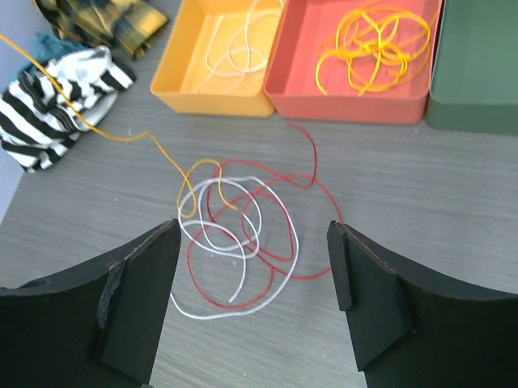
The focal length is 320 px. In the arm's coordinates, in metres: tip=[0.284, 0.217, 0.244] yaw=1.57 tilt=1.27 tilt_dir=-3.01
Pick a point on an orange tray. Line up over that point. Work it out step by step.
Orange tray: at (310, 20)
Spot straight below the gripper: (338, 279)
Gap right in the picture ≈ -0.006 m
Gap up in the picture ≈ 0.366 m
Picture right, in the arm's axes = (cos(yaw), sin(yaw)) = (cos(1.57), sin(1.57)) = (0.001, 1.000)
Picture up, in the arm's axes = (-sin(yaw), cos(yaw)) = (-1.000, 0.001)
Move = gap right * picture right + gap up * picture up = -0.006 * (0.001, 1.000) + 0.366 * (-1.000, 0.001) = (-0.366, -0.006) m
Target = tip + move = (0.284, 0.217) + (-0.366, -0.006) = (-0.082, 0.211) m
Distance to move = sqrt((-0.366)^2 + (-0.006)^2) = 0.366 m
Lined up before moving (within 0.02 m)? 0.366 >= 0.02, so no
